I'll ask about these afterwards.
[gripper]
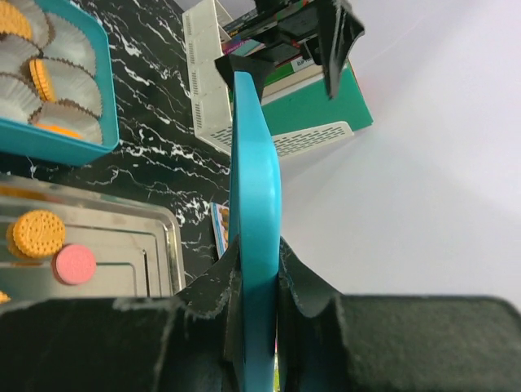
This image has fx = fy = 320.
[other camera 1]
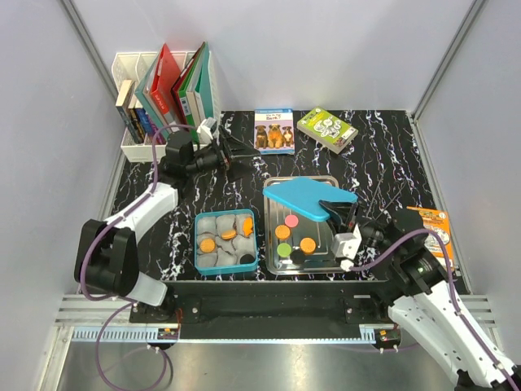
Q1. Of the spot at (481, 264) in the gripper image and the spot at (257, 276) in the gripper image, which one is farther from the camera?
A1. The spot at (481, 264) in the gripper image.

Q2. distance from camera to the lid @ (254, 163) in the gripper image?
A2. About 91 mm.

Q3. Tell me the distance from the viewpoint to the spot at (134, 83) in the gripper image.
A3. About 526 mm.

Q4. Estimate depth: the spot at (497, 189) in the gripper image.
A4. About 601 mm.

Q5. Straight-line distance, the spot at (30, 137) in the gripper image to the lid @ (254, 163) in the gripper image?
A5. About 312 mm.

